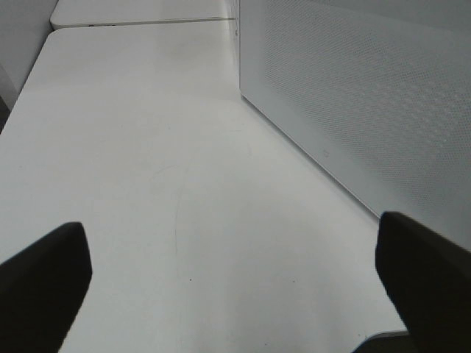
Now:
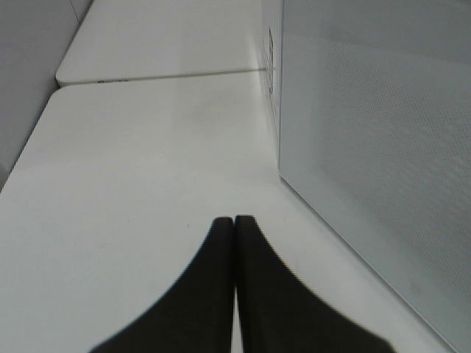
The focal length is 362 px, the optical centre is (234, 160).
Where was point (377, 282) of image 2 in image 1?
[305, 160]
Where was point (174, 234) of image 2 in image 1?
[158, 134]
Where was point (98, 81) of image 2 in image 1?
[89, 25]
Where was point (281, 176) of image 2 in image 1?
[241, 94]
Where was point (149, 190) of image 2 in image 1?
[138, 106]
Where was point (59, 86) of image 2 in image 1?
[53, 29]
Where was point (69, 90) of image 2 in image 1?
[63, 31]
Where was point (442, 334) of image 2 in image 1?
[344, 187]
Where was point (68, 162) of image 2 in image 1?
[69, 86]
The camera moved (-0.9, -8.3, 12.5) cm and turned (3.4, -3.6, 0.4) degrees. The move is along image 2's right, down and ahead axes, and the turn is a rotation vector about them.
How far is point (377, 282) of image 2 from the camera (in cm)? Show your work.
In image 1: (305, 160)
Lens distortion: small
Without the rotation = (305, 160) rotated by (-3.4, 3.6, -0.4) degrees = (329, 181)
Shift in y = 181 − 282 = -101 px
Pixels from centre = 181 − 160 = 21 px
Depth = (focal length × move down − pixels from centre × move ahead) / shift = (362 × (-8.3) − 21 × 12.5) / (-101) = (-3004.6 − 262.5) / (-101) = -3267.1 / (-101) = 32.3 cm
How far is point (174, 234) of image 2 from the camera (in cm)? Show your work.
In image 1: (158, 134)
Lens distortion: small
Without the rotation = (158, 134) rotated by (-3.4, 3.6, -0.4) degrees = (182, 156)
Shift in y = 156 − 234 = -78 px
Pixels from centre = 156 − 160 = -4 px
Depth = (focal length × move down − pixels from centre × move ahead) / shift = (362 × (-8.3) − (-4) × 12.5) / (-78) = (-3004.6 − (-50)) / (-78) = -2954.6 / (-78) = 37.9 cm
